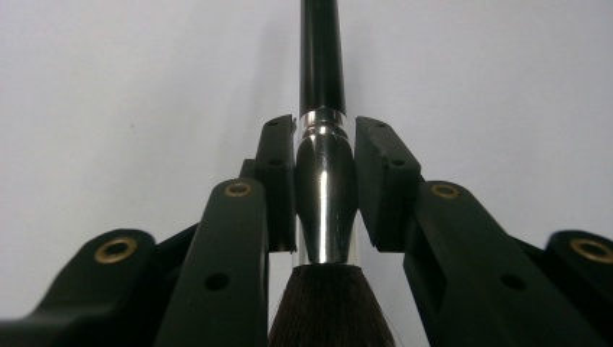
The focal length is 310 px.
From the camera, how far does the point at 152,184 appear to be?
0.611 feet

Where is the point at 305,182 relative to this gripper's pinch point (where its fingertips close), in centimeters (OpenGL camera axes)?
(-0.5, -0.7, 1.1)

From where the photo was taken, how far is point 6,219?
0.185m

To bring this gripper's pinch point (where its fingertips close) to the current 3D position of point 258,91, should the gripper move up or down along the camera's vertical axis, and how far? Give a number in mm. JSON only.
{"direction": "up", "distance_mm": 48}

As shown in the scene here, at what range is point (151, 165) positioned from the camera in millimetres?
190

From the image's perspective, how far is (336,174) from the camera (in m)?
0.097

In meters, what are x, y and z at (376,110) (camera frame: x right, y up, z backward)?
(0.043, 0.039, -0.191)

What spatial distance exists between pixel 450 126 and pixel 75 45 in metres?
0.257

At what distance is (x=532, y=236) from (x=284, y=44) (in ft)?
0.610

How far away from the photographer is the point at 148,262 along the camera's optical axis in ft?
0.200

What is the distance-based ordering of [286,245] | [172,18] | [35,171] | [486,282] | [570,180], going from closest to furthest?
1. [486,282]
2. [286,245]
3. [570,180]
4. [35,171]
5. [172,18]

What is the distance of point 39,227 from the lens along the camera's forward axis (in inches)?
7.18

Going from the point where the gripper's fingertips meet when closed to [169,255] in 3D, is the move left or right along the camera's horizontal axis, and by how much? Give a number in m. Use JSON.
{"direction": "left", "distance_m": 0.036}

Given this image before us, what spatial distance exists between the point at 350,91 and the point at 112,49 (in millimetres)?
167

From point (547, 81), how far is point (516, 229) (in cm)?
9.5

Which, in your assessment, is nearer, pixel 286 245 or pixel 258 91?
pixel 286 245

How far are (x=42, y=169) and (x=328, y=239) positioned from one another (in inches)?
7.88

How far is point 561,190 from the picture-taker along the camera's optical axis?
171 mm

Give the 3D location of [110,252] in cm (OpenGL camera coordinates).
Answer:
(-3.9, -1.6, -6.2)

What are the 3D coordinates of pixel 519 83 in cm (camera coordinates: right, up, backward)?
(13.0, 5.5, -19.0)

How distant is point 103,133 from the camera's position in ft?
0.648

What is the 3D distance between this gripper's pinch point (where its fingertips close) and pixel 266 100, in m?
0.103

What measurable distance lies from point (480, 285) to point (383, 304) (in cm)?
11.8

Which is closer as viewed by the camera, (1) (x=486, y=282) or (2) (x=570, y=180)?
(1) (x=486, y=282)

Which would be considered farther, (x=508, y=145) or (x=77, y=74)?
(x=77, y=74)

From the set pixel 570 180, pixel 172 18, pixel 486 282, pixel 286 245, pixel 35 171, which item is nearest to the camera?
pixel 486 282

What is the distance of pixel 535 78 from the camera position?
190mm
